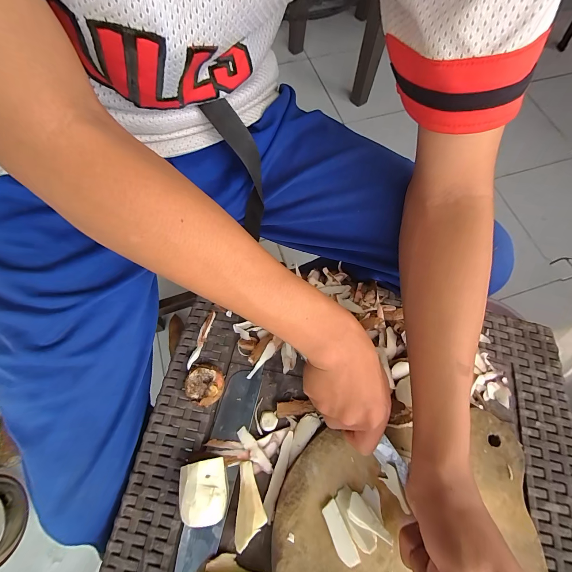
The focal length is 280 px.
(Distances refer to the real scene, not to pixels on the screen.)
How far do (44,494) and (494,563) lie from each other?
1.165 ft

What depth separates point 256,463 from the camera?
0.930 feet

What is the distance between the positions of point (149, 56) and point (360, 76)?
1114mm

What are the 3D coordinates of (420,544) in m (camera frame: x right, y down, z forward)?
(0.105, 0.202, 0.218)

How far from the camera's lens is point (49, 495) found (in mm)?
248

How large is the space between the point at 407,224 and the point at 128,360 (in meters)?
0.316

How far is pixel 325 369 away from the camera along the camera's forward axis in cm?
22.8

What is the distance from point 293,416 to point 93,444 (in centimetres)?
19.1

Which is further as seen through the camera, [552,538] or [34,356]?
[552,538]

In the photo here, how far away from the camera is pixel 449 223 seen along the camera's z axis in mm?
231

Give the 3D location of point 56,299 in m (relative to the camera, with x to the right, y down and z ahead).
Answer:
(-0.202, 0.012, 0.247)

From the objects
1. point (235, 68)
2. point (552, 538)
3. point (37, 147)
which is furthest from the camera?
point (552, 538)

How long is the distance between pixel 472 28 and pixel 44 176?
9.85 inches

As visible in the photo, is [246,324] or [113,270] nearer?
[113,270]

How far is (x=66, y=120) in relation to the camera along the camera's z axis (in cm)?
13.8

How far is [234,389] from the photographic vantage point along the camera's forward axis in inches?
12.19

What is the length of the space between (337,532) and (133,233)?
0.972ft

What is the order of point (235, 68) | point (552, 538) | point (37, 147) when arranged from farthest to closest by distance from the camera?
point (552, 538) → point (235, 68) → point (37, 147)

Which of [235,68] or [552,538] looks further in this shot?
[552,538]

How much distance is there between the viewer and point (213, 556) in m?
0.255

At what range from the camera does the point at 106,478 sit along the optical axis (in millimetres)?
265

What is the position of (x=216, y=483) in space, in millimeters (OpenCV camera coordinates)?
(-66, 186, 263)

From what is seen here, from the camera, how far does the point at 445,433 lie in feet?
0.737
